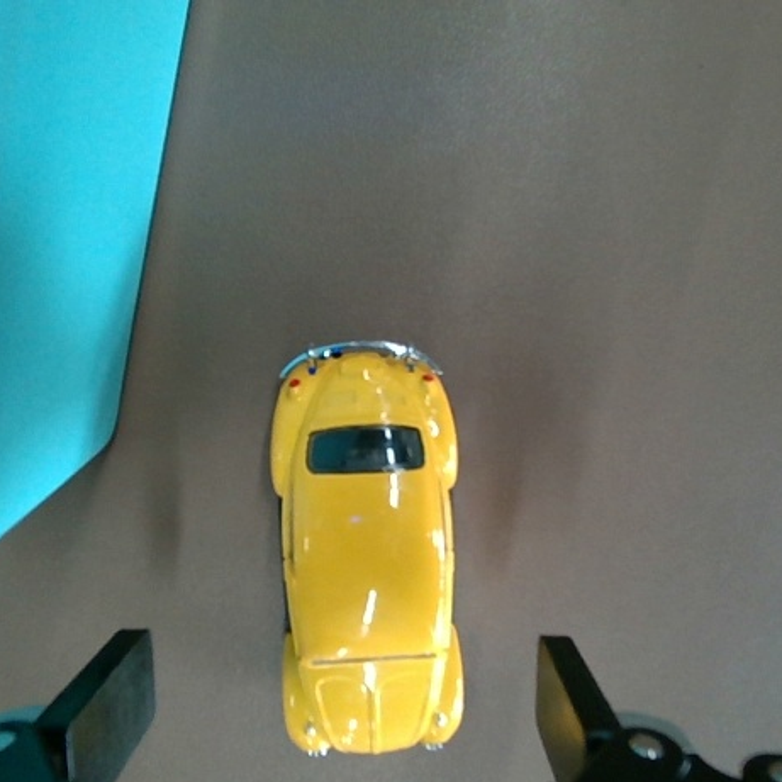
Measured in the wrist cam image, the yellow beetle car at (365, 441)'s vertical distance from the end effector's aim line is 5.2 cm up.
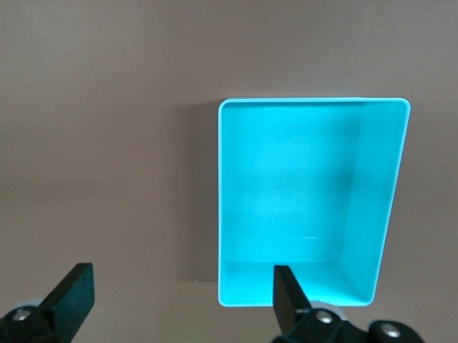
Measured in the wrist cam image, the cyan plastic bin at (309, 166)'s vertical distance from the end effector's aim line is 0.8 cm up.
